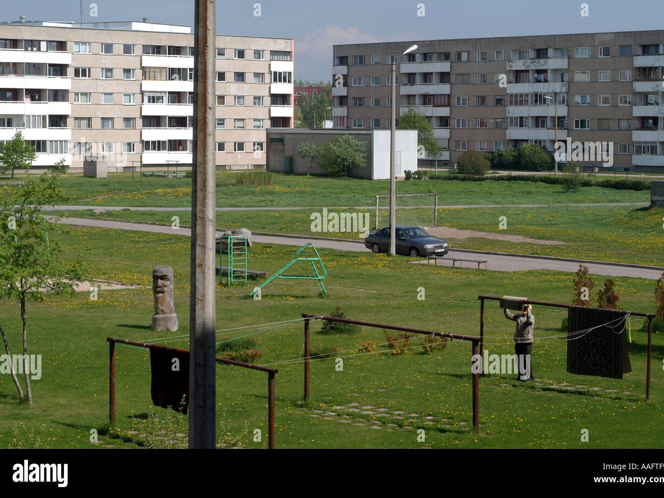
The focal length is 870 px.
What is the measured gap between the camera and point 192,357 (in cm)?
914

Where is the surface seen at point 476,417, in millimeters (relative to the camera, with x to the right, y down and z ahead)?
(2392, 2789, 14409)

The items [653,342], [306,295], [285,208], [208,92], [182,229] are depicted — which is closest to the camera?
[208,92]

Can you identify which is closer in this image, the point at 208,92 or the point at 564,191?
the point at 208,92

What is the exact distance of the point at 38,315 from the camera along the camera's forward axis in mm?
25328

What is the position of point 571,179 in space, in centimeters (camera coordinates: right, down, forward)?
(2097, -611, 7619)

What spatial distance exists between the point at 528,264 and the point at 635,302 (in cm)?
943

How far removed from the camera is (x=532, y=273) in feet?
110

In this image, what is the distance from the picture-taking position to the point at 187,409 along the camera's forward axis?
13873 mm

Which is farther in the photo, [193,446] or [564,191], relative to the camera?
[564,191]

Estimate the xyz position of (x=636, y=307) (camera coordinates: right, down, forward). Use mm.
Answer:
(9124, 1763, 26012)

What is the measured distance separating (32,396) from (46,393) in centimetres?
31

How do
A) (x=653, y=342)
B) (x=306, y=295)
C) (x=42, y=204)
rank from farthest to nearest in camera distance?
(x=306, y=295)
(x=653, y=342)
(x=42, y=204)

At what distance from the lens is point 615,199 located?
68924 mm

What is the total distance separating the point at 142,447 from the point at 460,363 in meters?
8.52

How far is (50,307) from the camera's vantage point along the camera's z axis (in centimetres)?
2667

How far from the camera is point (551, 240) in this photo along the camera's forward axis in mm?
45367

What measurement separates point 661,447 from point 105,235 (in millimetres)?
35905

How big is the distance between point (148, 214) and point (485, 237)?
21.5 m

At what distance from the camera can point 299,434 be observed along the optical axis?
553 inches

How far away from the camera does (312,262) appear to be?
99.8 feet

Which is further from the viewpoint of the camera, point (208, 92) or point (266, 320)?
point (266, 320)

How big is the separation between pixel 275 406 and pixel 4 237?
19.4 feet
